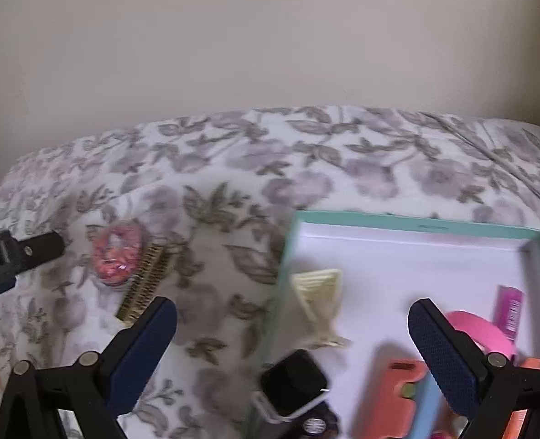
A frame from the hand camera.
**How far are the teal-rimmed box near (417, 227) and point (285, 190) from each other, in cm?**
Around 13 cm.

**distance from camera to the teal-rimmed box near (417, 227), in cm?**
Around 21 cm.

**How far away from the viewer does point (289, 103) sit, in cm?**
Around 38 cm.

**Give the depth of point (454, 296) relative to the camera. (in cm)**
Around 18 cm.

